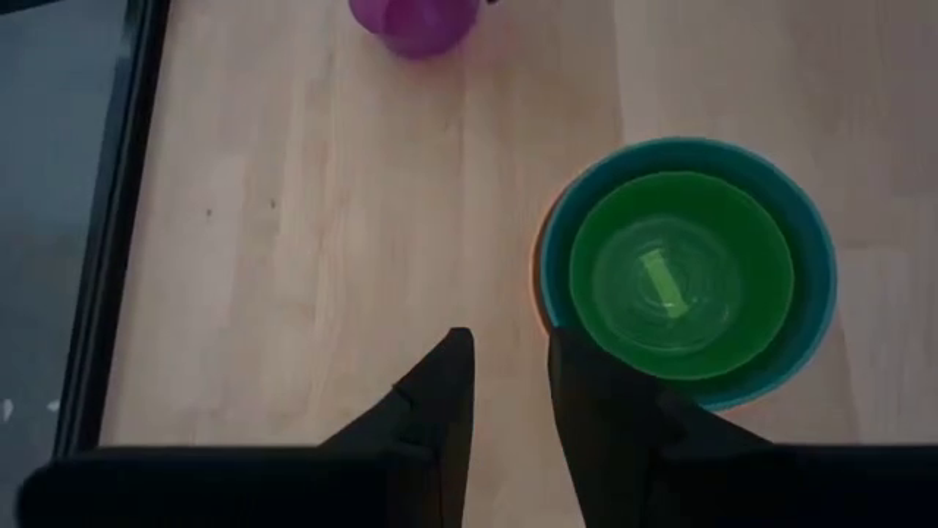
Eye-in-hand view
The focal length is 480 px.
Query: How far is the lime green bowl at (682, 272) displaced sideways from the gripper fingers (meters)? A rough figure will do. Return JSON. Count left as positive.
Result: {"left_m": -0.12}
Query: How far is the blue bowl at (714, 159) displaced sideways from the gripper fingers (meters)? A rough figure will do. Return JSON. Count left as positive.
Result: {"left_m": -0.13}
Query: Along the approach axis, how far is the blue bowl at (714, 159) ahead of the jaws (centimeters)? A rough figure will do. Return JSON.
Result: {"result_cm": 18}
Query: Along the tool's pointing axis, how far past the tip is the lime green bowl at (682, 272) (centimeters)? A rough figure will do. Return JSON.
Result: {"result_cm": 18}
